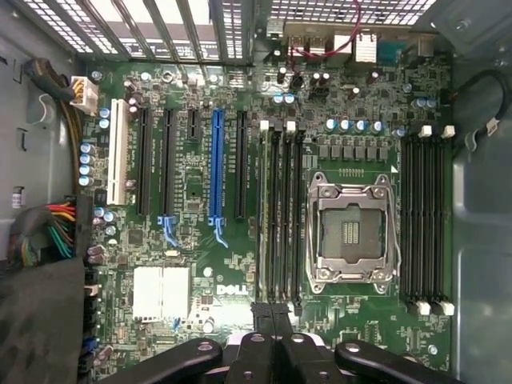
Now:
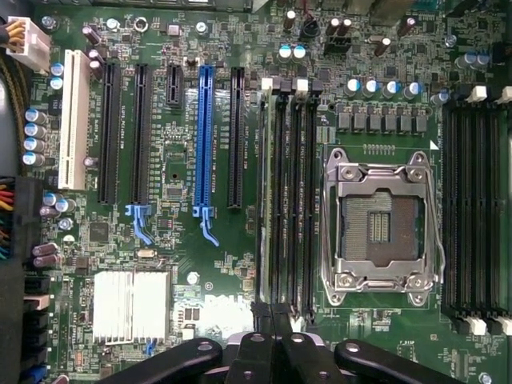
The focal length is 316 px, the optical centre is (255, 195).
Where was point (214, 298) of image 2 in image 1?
[223, 288]
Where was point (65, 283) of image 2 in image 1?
[110, 276]
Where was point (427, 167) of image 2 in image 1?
[388, 186]
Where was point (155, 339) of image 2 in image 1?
[179, 318]
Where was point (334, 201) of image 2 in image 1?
[315, 213]
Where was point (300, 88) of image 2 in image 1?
[289, 128]
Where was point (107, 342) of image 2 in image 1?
[143, 320]
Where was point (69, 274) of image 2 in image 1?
[113, 268]
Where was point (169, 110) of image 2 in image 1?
[189, 142]
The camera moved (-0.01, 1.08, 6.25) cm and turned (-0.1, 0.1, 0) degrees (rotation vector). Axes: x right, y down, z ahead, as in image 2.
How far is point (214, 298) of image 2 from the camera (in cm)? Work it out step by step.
Match in image 1: (223, 288)
Lens distortion: small
With the camera's turn undone = (223, 288) rotated by (0.1, -0.1, 0) degrees = (222, 287)
Disparity in y = 287 - 298 = -11 px
Pixels from centre = 287 - 195 = 92 px
Depth = (focal length * move down - pixels from centre * move ahead) / disparity = (316 * 1.08 - 92 * 6.25) / (-11) = (341.28 - 575) / (-11) = -233.72 / (-11) = 21.2 cm
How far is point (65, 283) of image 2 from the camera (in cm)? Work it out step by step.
Match in image 1: (110, 276)
Lens distortion: small
With the camera's turn undone = (110, 276) rotated by (0.1, -0.1, 0) degrees = (109, 275)
Disparity in x = 109 - 65 = 44 px
Pixels from centre = 109 - 255 = -146 px
Depth = (focal length * move right - pixels from centre * move ahead) / disparity = (316 * (-0.01) - (-146) * 6.25) / 44 = (-3.16 - (-912.5)) / 44 = 909.34 / 44 = 20.7 cm
